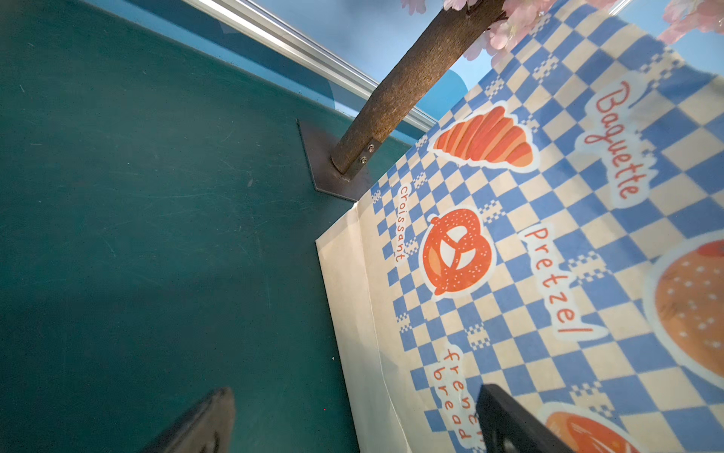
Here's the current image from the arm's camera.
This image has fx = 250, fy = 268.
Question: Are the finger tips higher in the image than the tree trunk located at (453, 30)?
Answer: No.

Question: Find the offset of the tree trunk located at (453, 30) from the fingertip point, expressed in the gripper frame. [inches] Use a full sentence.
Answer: Along the gripper's own axes, the tree trunk is offset from the fingertips by 4.2 in right, 6.1 in up and 11.0 in forward.

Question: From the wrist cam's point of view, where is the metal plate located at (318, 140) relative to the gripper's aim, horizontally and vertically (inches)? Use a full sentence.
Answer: The sideways and vertical offset from the gripper's axis to the metal plate located at (318, 140) is 2.4 in left and 1.5 in up.

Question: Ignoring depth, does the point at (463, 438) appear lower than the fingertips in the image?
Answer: Yes.

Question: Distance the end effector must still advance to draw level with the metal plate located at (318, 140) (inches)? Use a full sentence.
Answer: Ignoring sideways offset, the metal plate located at (318, 140) is ahead of the fingertips along the approach axis by 14.5 in.

